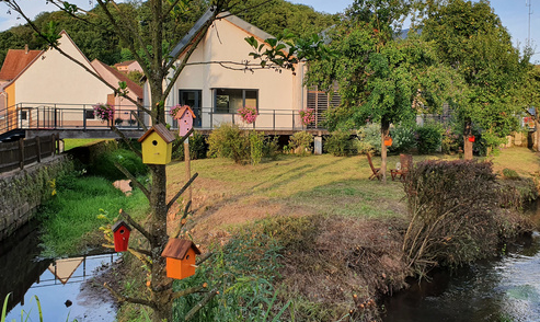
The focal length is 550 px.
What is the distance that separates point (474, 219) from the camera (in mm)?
11196

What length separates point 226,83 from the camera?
2449 centimetres

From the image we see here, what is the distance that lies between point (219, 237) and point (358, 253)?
2269 millimetres

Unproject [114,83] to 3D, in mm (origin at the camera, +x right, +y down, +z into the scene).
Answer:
(-12701, -6300, 45094)

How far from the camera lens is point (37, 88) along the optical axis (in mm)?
34726

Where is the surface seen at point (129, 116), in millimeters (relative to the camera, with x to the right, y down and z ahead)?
(-7201, -2276, 28351)

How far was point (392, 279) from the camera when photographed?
922 centimetres

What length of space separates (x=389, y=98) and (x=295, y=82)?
11580 millimetres

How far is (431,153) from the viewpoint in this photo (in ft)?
82.2

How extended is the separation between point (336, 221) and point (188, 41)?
5.89 meters

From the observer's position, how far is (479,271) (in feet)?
35.5

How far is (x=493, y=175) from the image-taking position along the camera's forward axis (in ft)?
38.0

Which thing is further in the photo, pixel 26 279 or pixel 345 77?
pixel 345 77

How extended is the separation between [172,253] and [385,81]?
11.3 metres

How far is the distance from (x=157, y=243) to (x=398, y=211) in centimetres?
814

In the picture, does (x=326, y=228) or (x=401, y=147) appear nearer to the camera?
(x=326, y=228)

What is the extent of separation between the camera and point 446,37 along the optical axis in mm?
19894

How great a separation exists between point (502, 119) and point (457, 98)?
3.96m

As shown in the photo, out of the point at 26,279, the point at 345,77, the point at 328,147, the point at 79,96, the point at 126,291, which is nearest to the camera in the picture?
the point at 126,291

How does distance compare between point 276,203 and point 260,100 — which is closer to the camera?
point 276,203

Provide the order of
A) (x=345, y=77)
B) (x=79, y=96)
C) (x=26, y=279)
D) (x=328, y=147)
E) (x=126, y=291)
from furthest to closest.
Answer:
(x=79, y=96)
(x=328, y=147)
(x=345, y=77)
(x=26, y=279)
(x=126, y=291)

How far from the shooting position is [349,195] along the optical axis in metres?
13.3

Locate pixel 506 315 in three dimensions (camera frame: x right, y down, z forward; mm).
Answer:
(3623, 2375, 8508)
